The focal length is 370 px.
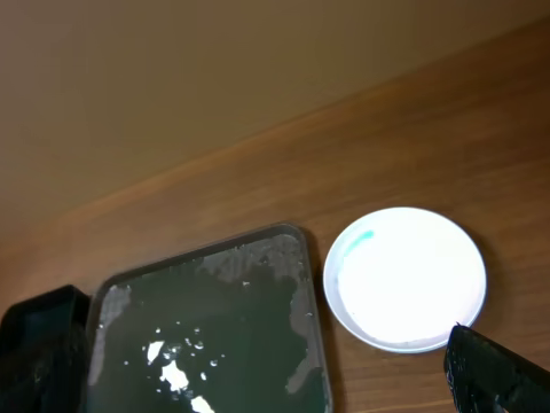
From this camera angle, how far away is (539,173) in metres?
0.48

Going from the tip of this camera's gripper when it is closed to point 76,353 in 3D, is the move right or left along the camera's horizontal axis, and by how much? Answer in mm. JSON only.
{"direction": "left", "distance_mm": 46}

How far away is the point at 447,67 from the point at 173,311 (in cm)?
60.9

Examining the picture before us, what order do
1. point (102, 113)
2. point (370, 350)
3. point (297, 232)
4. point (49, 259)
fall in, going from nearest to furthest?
1. point (370, 350)
2. point (297, 232)
3. point (102, 113)
4. point (49, 259)

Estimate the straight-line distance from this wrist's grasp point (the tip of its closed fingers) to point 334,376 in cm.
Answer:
39.5

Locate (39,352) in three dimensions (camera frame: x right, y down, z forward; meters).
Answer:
(-0.049, 0.030, 0.075)

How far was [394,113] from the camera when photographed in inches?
24.67

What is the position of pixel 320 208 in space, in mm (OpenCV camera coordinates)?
(70, 3, 583)

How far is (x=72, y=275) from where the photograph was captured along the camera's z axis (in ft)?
2.39

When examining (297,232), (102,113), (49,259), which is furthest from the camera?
(49,259)

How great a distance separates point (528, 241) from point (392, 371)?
0.725ft

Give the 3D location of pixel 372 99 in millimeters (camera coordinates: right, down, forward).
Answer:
(174, -191, 663)

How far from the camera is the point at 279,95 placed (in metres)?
0.67

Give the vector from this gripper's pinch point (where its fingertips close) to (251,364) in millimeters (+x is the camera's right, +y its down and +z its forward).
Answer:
(-29, 174, 395)

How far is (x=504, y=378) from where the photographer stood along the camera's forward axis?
73 millimetres

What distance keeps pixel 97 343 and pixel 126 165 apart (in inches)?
13.63

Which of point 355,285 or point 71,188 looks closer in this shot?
point 355,285

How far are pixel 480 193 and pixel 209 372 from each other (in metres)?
0.44

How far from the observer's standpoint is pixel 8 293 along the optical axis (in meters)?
0.78

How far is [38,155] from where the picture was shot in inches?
27.86

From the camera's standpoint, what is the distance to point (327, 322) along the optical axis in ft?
1.58

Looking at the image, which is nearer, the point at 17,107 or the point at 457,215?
the point at 457,215

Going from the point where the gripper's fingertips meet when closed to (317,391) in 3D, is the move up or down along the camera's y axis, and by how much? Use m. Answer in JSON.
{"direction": "down", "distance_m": 0.185}

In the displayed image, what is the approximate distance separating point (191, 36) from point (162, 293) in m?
0.41

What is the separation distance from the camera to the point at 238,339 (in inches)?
20.33

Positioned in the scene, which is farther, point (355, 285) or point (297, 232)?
point (297, 232)

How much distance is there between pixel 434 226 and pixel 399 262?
64 mm
